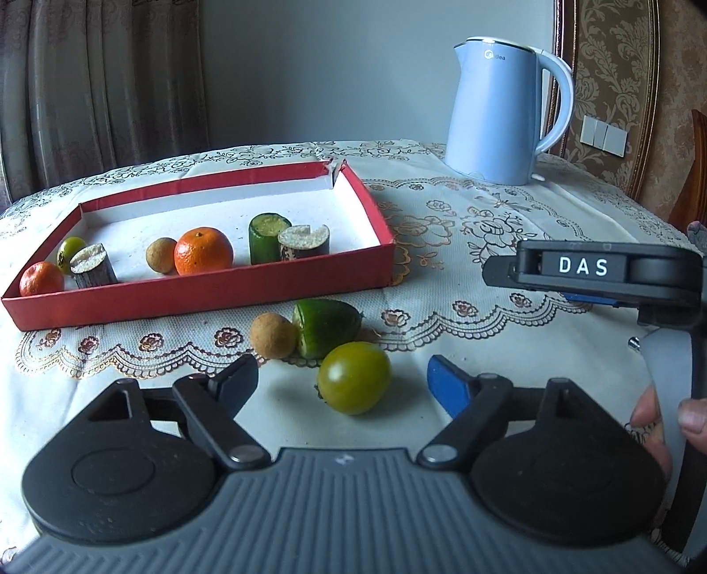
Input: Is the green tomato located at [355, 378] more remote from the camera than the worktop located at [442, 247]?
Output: No.
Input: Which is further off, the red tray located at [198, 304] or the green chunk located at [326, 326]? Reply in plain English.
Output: The red tray is more distant.
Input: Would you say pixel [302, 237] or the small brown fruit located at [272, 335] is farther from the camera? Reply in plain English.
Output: Probably pixel [302, 237].
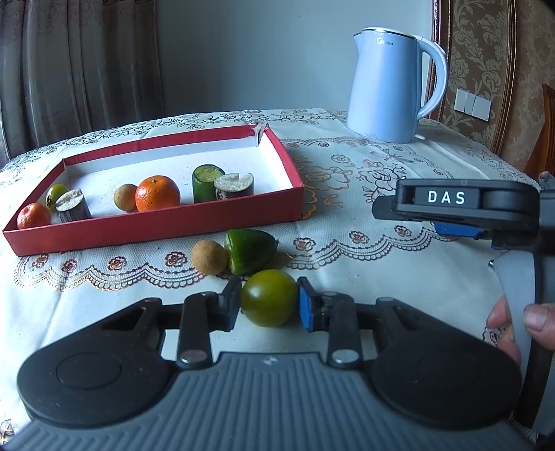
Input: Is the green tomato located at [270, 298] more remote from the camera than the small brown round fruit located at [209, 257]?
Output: No.
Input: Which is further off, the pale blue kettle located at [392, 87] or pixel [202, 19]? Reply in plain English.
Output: Pixel [202, 19] is more distant.
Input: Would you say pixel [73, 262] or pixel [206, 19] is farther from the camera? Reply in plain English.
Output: Probably pixel [206, 19].
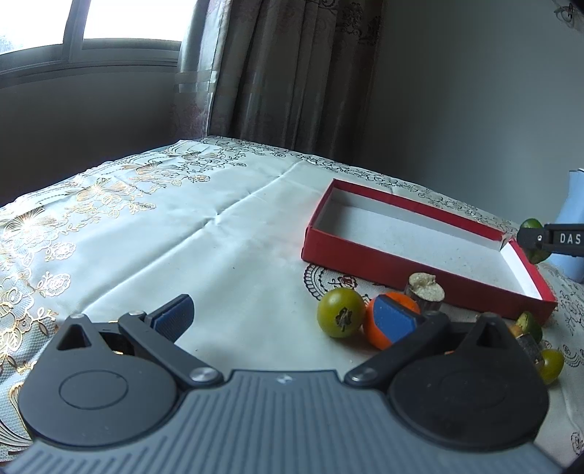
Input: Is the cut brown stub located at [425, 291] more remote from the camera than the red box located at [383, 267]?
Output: No.
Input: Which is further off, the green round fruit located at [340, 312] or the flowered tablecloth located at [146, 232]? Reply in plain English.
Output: The flowered tablecloth is more distant.
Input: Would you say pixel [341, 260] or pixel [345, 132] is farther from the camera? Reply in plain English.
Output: Probably pixel [345, 132].
